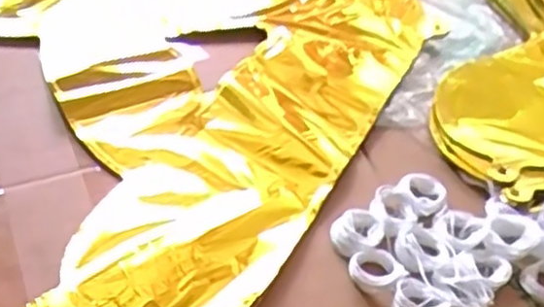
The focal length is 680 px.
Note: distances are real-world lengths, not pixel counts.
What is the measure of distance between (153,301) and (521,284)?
0.201 m

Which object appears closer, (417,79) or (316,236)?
(316,236)

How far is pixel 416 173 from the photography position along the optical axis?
440mm

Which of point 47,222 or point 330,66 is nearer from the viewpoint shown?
point 47,222

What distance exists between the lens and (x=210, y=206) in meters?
0.404

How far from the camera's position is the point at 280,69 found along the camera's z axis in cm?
50.7

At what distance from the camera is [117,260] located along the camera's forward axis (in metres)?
0.373

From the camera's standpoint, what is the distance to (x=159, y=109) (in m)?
0.464

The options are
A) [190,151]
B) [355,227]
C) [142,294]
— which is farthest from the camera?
[190,151]

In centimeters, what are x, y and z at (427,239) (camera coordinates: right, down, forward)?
(8.6, 4.9, 40.1)

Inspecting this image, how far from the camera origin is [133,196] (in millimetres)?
399

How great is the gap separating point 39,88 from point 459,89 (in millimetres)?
294

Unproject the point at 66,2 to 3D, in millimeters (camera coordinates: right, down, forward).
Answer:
(-169, -124, 557)

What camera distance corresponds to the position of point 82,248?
373 mm

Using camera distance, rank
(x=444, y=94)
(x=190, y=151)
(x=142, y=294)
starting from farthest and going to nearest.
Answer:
(x=444, y=94) → (x=190, y=151) → (x=142, y=294)

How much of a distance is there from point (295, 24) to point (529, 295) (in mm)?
266

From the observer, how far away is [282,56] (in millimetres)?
515

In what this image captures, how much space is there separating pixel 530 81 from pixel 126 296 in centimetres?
32.5

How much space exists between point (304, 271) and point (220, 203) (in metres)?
0.064

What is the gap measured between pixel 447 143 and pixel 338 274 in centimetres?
13.1

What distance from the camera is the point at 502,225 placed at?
41.1 cm

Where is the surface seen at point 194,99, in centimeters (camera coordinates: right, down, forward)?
(-5.4, -3.7, 47.7)

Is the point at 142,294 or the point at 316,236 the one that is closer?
the point at 142,294
